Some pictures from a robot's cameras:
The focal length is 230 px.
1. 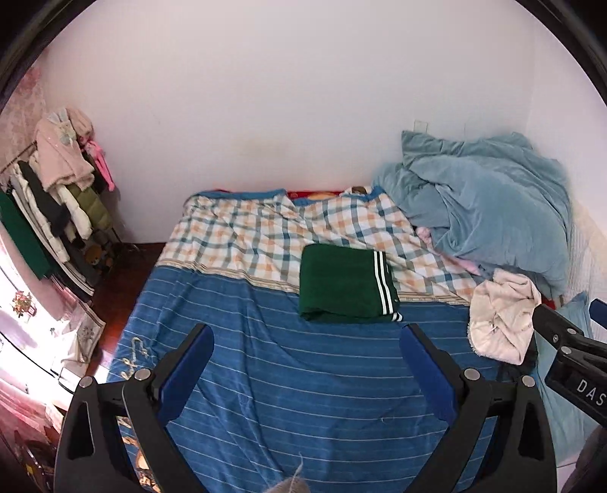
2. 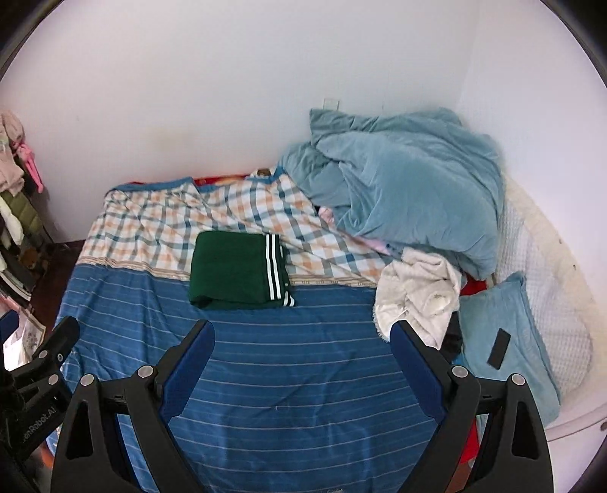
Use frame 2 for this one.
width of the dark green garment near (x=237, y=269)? 12.2 inches.
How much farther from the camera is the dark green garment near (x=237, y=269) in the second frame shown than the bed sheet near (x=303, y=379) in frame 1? 4.9 inches.
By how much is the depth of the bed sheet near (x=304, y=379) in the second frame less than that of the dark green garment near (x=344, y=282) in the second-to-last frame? 5.8 inches.
